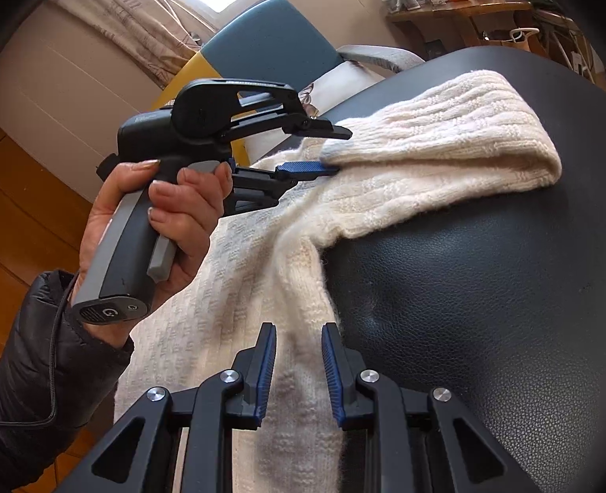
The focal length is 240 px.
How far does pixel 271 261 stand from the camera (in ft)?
0.644

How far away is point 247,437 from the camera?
0.390 feet

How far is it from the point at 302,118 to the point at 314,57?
2.448 ft

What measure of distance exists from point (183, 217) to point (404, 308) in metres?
0.132

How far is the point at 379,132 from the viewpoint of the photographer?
0.630 feet

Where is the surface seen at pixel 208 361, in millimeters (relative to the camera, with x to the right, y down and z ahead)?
(-83, 100, 184)

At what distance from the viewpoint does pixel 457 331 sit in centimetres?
9.7

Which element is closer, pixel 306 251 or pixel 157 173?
pixel 157 173

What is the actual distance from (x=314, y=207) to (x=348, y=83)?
0.564 metres

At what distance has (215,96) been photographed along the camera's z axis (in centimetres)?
12.8

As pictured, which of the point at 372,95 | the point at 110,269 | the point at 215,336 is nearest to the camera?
the point at 110,269

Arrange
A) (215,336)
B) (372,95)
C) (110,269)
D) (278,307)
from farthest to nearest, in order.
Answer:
(372,95) > (215,336) > (278,307) > (110,269)

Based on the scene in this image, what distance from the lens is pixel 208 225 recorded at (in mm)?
142

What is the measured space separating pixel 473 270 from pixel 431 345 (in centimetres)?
4.6

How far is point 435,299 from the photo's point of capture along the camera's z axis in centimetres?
11.4

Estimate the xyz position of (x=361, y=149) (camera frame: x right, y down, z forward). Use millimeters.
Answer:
(50, -84, 195)

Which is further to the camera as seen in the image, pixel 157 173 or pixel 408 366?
pixel 157 173

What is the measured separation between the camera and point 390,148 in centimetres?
17.5

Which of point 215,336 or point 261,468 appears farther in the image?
point 215,336

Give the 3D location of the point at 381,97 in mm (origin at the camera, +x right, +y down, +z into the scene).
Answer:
(106, -203, 271)

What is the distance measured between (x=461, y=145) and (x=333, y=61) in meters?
0.785

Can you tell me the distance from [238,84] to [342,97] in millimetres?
545

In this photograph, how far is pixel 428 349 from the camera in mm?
102
